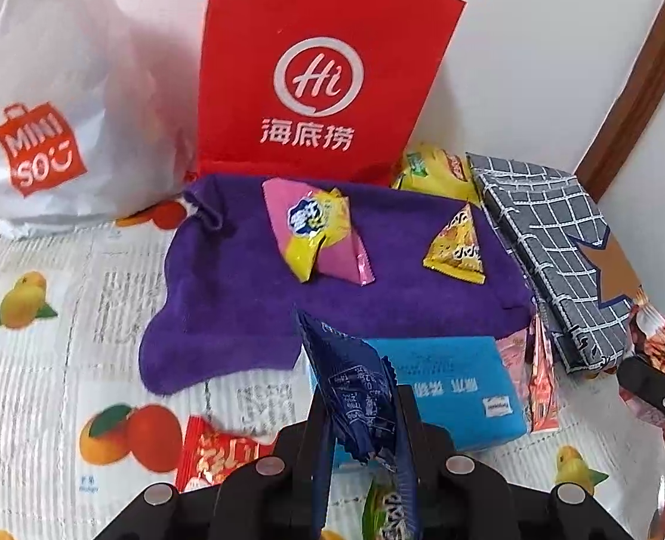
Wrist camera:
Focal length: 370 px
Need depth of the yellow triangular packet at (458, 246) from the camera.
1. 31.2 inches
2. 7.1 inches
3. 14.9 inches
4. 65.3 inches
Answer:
3
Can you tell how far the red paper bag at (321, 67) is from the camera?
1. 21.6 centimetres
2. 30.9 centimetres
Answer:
2
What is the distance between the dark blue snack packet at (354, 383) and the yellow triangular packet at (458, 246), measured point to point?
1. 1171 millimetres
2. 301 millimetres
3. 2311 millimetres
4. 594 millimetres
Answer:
2
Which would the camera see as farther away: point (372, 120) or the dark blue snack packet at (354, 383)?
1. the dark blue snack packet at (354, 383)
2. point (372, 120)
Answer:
2
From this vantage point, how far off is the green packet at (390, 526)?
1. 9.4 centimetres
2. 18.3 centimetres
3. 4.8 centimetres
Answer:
2
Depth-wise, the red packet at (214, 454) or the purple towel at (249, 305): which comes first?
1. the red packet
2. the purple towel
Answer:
1
